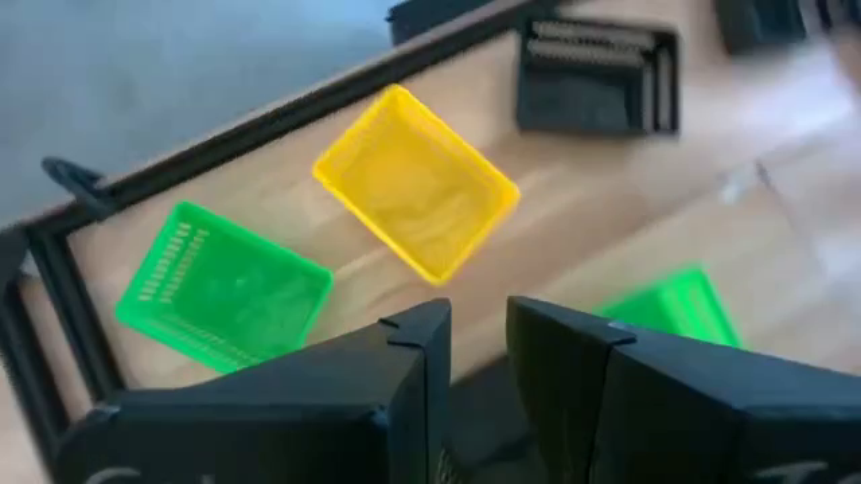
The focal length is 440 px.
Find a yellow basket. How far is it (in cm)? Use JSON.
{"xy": [410, 179], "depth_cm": 45.3}
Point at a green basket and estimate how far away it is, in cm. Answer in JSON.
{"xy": [225, 295], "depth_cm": 41.6}
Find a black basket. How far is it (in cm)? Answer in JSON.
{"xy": [599, 66], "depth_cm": 48.1}
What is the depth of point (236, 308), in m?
0.415
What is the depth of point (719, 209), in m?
0.436
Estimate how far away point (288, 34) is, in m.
1.365
